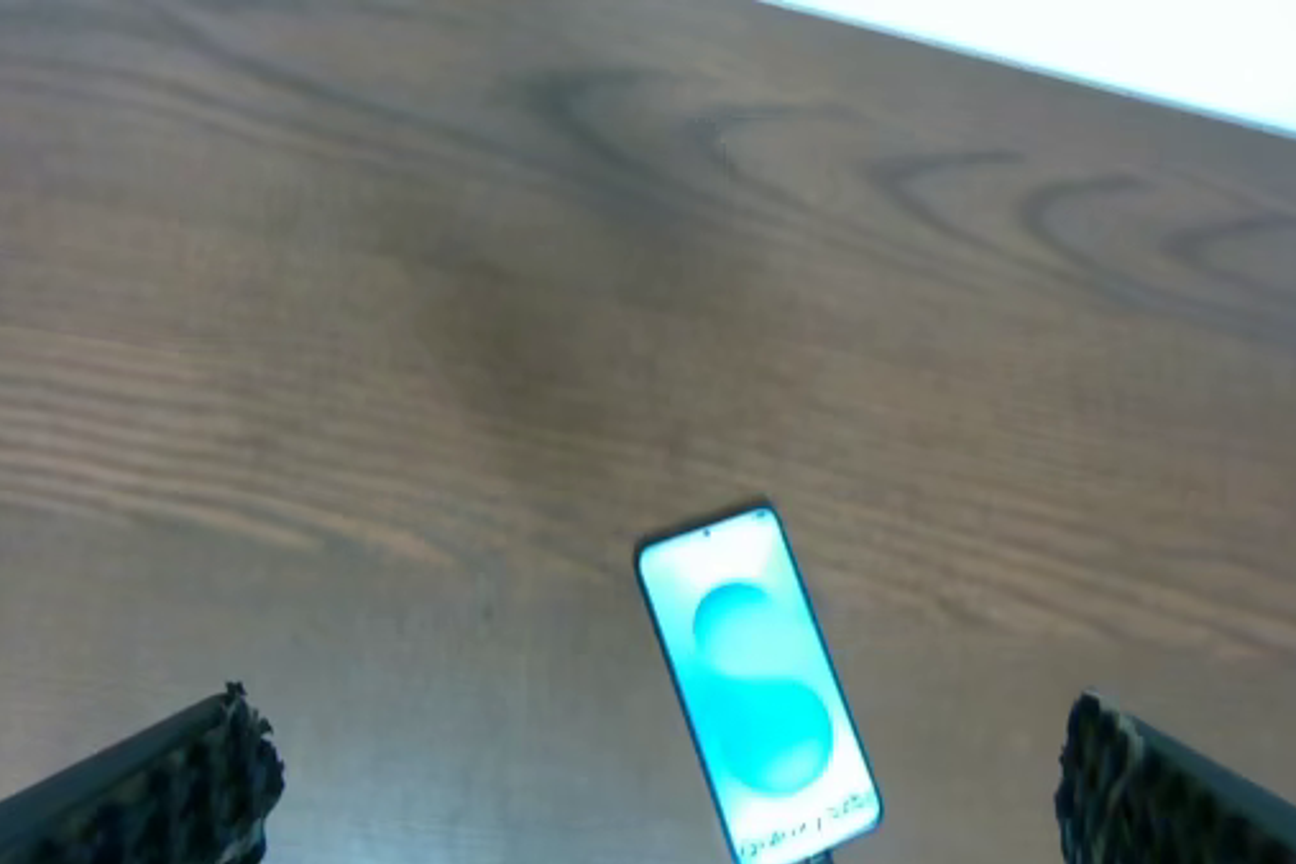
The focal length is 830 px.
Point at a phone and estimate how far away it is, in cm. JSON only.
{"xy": [724, 589], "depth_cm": 39.6}
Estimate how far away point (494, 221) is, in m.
0.425
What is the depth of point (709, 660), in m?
0.387
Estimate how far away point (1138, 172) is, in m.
0.525
